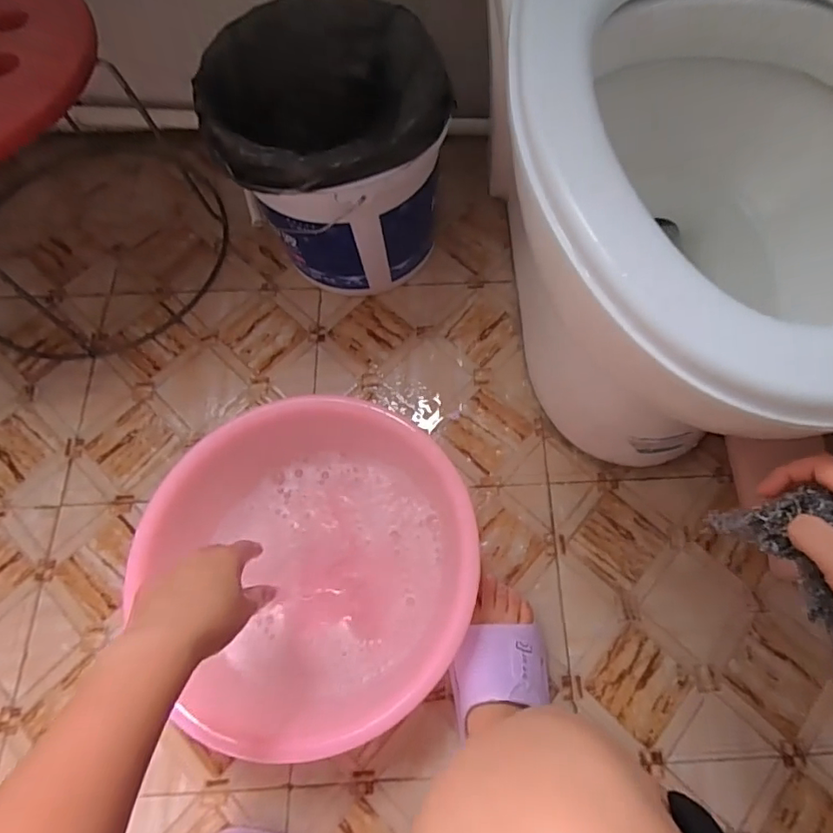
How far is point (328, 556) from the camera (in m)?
0.526
